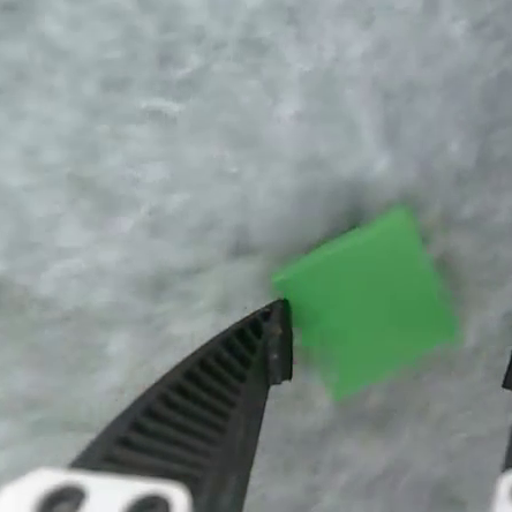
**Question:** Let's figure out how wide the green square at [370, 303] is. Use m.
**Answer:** Around 0.038 m

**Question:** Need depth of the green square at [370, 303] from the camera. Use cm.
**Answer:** Around 13.1 cm

